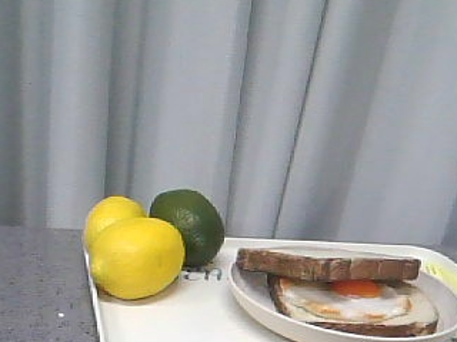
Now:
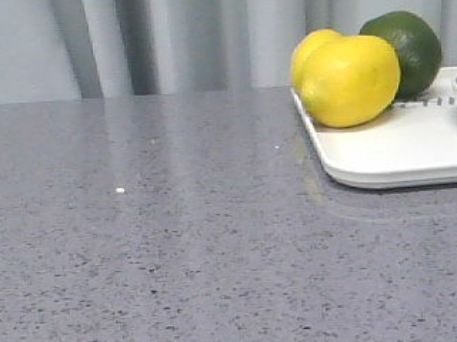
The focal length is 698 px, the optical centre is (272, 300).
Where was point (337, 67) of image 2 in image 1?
[126, 250]
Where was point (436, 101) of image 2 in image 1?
[216, 274]
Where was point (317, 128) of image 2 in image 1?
[103, 300]
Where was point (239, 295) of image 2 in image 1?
out of view
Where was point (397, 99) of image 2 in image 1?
[182, 270]
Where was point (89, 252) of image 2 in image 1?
out of view
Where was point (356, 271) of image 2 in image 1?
out of view
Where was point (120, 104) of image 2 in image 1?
out of view
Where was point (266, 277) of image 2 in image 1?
out of view
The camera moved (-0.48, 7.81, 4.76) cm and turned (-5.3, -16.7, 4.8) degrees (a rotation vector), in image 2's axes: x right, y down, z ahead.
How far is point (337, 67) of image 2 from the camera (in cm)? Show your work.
In image 1: (126, 250)
Lens distortion: small
Corrected for the turn = (126, 250) rotated by (5.3, 16.7, -4.8) degrees = (325, 189)
Disparity in y = 189 - 67 = 122 px
Pixels from centre = 189 - 300 = -111 px
Depth = (focal length * move down - pixels from centre * move ahead) / disparity = (698 * 7.81 - (-111) * 4.76) / 122 = (5451.38 - (-528.36)) / 122 = 5979.74 / 122 = 49.0 cm
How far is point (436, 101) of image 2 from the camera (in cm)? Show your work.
In image 1: (216, 274)
Lens distortion: small
Corrected for the turn = (216, 274) rotated by (5.3, 16.7, -4.8) degrees = (417, 204)
Disparity in y = 204 - 101 = 103 px
Pixels from centre = 204 - 300 = -96 px
Depth = (focal length * move down - pixels from centre * move ahead) / disparity = (698 * 7.81 - (-96) * 4.76) / 103 = (5451.38 - (-456.96)) / 103 = 5908.34 / 103 = 57.4 cm
